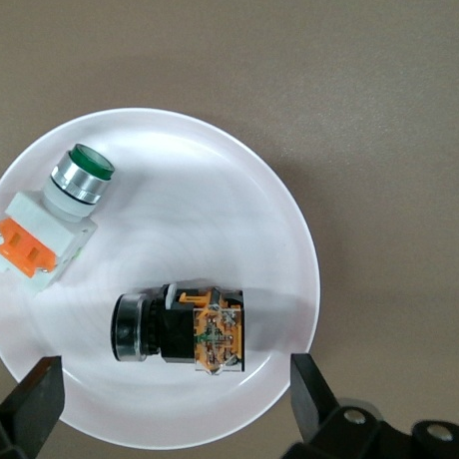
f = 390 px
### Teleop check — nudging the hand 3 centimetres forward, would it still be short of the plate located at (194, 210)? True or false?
true

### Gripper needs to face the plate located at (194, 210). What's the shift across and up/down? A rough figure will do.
right by 1 centimetre and up by 6 centimetres

